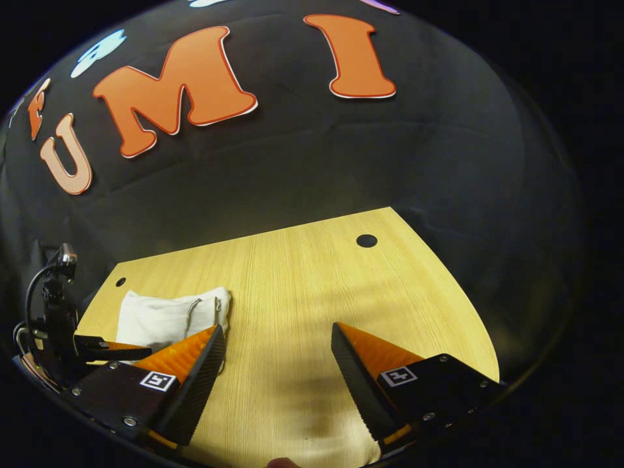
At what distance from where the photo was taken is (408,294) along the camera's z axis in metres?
0.367

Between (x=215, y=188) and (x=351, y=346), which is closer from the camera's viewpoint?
(x=351, y=346)

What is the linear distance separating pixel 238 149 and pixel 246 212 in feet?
0.684

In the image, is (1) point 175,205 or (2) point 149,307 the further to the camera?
(1) point 175,205

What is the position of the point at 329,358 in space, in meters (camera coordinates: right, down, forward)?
(0.040, 0.230, 0.286)

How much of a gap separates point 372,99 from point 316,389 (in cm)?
64.1

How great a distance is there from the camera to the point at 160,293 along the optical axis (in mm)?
450

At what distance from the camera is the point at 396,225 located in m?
0.547

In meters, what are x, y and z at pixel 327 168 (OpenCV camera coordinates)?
(0.043, -0.184, 0.493)

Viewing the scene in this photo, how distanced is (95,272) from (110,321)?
46.0 centimetres

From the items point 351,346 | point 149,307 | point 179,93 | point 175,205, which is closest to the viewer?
point 351,346

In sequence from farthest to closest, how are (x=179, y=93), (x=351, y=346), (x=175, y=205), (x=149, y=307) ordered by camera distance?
(x=175, y=205), (x=149, y=307), (x=179, y=93), (x=351, y=346)

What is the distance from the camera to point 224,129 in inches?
14.60

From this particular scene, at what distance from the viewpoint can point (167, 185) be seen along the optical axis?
1.443 feet

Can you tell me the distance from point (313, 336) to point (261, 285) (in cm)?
18.4

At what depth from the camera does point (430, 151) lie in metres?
0.476

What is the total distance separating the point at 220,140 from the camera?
388mm

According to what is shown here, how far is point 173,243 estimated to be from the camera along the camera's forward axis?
0.595 m

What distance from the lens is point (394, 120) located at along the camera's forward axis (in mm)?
408

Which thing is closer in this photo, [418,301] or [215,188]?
[418,301]

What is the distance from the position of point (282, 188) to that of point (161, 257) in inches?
20.68

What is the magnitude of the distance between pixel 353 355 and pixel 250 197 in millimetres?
500

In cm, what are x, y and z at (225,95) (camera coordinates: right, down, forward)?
(-15.8, -32.8, 31.0)
